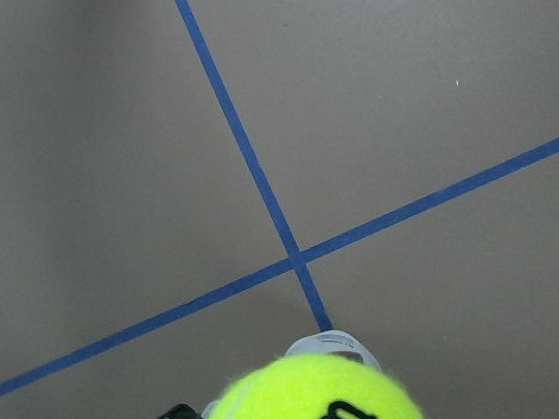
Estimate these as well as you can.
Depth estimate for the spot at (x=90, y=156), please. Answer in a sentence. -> That's 18.9 inches.
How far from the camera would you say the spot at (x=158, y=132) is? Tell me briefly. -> 18.6 inches from the camera.
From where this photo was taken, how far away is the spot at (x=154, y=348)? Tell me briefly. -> Somewhere near 17.9 inches.
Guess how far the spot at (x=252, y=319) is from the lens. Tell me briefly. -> 17.4 inches, roughly.
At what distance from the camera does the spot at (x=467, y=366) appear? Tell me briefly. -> Depth: 16.2 inches.
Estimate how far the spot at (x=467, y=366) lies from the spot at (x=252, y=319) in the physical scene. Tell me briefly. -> Estimated: 6.5 inches.
